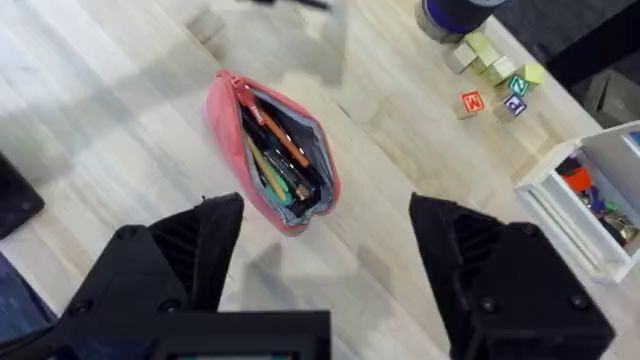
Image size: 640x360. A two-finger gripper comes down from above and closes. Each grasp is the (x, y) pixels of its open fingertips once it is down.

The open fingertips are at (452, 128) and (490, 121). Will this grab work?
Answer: No

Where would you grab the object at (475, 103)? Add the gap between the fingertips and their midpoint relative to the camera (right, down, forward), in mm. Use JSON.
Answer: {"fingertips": [[457, 89], [475, 125]], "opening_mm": 62, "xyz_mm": [220, -105, 568]}

